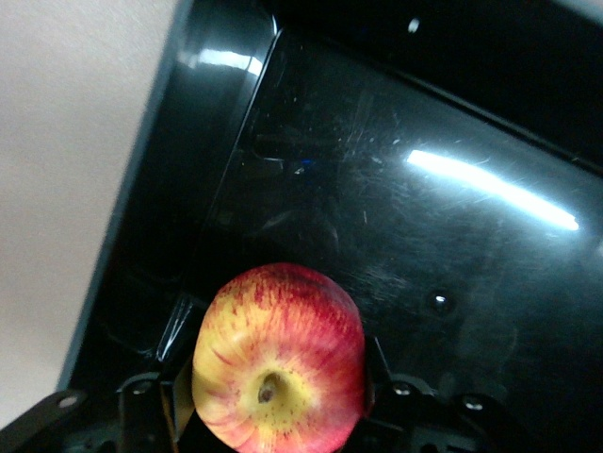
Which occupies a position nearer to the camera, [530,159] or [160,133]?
[160,133]

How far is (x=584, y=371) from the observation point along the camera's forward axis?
0.754ft

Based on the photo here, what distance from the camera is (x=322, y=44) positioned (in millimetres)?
193

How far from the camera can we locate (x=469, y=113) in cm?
19.9

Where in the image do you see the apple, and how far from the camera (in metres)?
(279,357), 0.126 metres

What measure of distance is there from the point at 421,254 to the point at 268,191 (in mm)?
97

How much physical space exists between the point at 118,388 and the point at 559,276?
0.253 metres

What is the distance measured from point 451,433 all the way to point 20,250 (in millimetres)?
253

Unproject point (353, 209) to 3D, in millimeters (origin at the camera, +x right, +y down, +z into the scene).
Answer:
(28, -12, 212)

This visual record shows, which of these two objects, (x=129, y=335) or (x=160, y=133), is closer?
(x=160, y=133)

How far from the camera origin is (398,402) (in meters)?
0.110

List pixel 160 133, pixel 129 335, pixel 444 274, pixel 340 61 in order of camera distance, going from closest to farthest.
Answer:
pixel 160 133
pixel 129 335
pixel 340 61
pixel 444 274

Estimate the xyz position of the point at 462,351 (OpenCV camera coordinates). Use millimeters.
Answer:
(99, 76, 229)

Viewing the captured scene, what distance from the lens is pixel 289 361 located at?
0.126m

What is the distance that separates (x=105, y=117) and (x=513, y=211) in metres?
0.240

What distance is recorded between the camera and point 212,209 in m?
0.212

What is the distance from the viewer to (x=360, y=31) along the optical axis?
0.170 metres

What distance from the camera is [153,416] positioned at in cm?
9.8
